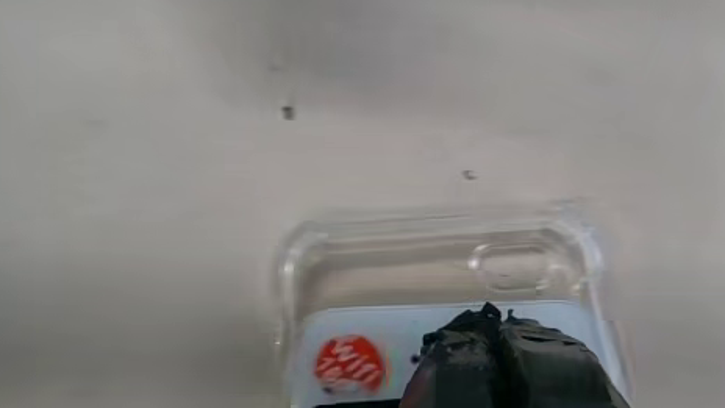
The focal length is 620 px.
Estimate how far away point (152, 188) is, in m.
0.11
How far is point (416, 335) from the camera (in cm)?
10.3
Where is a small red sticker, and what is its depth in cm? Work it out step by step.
Location: (350, 361)
Opposite edges: (316, 362), (385, 365)
Size in pixels = √((385 − 316)² + (365 − 362)²) = 69 px
Physical size ≈ 1.1 cm
Distance = focal length × physical size / size in pixels = 620 × 1.1 / 69 = 9.9 cm
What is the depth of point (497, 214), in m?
0.12
